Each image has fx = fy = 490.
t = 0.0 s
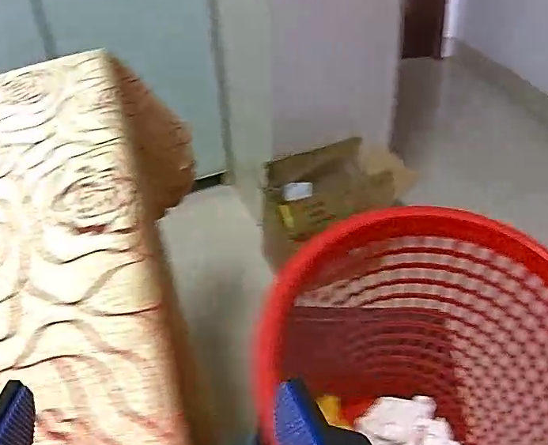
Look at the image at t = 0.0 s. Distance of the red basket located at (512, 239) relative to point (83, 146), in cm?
29.7 cm

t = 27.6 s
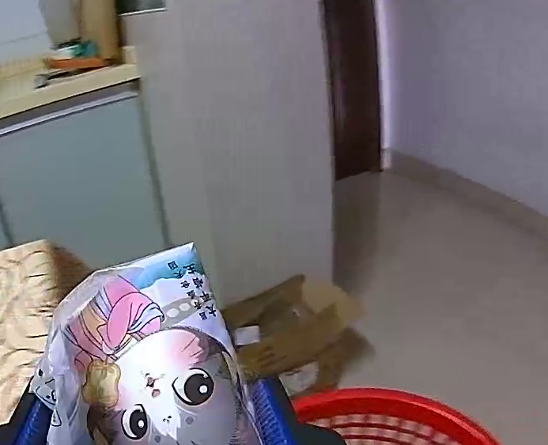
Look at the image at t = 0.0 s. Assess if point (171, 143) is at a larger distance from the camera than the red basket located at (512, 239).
yes

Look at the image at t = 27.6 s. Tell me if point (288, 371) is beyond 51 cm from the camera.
yes

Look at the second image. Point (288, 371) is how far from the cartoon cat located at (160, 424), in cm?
98.9 cm

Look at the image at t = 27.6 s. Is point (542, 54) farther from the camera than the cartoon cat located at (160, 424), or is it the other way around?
point (542, 54)

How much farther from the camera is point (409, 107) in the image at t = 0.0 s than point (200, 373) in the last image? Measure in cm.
169.1 cm

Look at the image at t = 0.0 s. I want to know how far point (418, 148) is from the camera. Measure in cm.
157.0 cm

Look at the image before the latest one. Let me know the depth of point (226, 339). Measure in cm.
101.3 cm

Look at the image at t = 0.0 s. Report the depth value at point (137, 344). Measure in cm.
20.7 cm

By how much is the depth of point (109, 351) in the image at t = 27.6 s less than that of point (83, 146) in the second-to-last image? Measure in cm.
23.7 cm

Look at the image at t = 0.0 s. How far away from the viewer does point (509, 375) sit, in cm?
29.4 cm

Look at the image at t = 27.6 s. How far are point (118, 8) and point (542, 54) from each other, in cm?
147.8 cm

